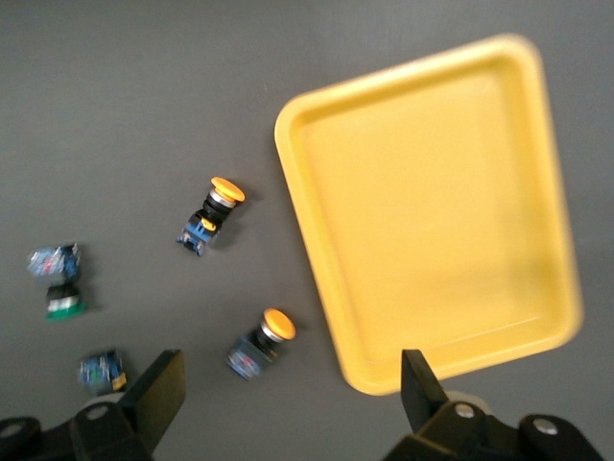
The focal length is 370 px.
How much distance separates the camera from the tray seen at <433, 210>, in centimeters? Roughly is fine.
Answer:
approximately 41 centimeters
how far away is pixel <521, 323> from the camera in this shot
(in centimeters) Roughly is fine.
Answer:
approximately 43 centimeters
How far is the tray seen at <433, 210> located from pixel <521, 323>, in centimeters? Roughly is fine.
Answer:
approximately 17 centimeters
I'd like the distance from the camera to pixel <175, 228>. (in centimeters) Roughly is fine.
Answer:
approximately 41 centimeters
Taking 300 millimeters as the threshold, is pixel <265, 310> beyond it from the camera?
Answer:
yep
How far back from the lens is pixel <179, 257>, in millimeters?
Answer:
approximately 415 millimeters
